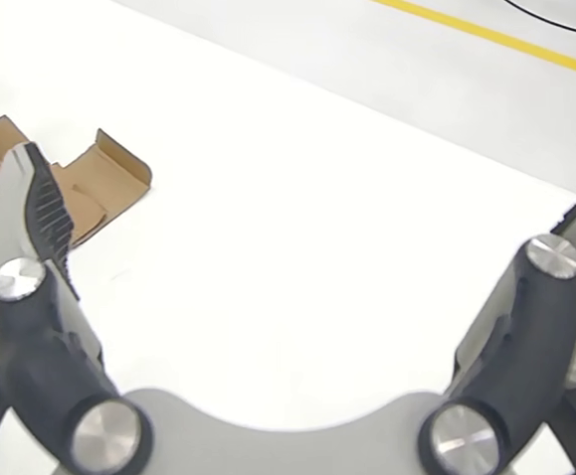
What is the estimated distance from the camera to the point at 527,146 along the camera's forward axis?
1.445 metres

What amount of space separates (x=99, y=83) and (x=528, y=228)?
46.7 centimetres

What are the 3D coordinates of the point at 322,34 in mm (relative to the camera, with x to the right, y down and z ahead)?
(108, -766, 1746)

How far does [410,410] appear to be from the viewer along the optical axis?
68 mm

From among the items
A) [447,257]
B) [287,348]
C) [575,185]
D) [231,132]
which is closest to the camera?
[287,348]

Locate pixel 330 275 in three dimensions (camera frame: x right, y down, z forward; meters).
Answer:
(0.029, 0.032, 0.405)

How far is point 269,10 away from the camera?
1817 millimetres

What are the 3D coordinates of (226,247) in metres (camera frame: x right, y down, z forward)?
(-0.057, 0.010, 0.412)

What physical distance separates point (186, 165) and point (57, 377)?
39.8 cm

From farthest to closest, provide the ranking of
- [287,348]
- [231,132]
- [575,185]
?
1. [575,185]
2. [231,132]
3. [287,348]

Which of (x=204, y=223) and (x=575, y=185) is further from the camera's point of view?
(x=575, y=185)

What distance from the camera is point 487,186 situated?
470mm

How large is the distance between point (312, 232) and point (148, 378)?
0.165m

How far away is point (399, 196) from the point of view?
0.456m

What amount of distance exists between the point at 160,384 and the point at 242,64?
357mm

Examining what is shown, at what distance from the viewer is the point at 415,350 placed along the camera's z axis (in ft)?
1.232

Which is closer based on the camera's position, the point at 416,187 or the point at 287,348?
the point at 287,348

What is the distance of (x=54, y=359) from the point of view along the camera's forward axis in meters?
0.076

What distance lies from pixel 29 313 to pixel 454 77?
5.809 ft

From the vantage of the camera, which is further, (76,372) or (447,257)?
(447,257)

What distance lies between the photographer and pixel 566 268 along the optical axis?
74 mm

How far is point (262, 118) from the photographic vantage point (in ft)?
1.639

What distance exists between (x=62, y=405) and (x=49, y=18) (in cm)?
64.6
